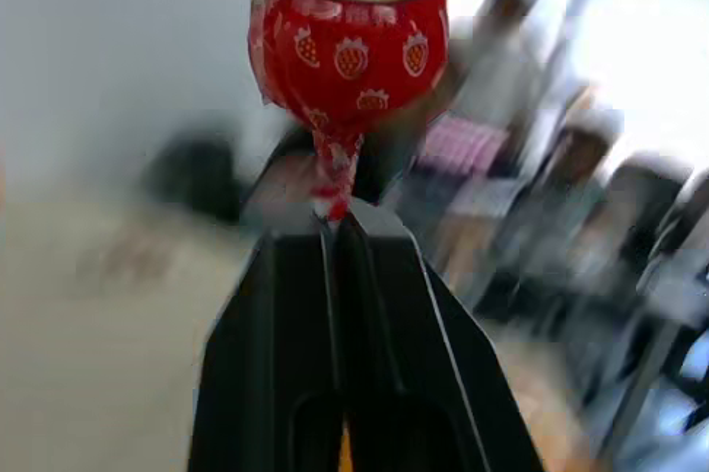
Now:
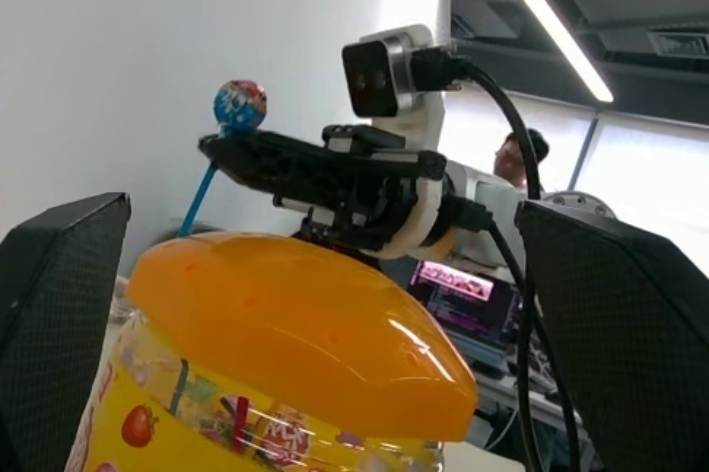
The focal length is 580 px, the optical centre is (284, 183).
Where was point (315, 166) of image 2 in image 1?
moved
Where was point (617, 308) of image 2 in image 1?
on the gripper
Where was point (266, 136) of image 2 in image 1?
moved
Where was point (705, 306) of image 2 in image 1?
on the gripper
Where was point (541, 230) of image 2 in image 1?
on the gripper
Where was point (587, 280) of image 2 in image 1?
on the gripper
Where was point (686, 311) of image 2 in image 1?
on the gripper
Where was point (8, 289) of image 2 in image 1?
on the gripper
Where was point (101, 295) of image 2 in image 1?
on the gripper
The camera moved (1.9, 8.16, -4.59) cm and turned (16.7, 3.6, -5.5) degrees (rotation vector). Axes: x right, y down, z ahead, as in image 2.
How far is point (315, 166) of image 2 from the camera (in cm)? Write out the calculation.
Same point in image 1: it moved, so can't triangulate
Estimated depth ≈ 27.3 cm
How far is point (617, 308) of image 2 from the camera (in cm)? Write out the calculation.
Same point in image 1: it moves with the camera, so can't triangulate
Estimated depth ≈ 7.3 cm
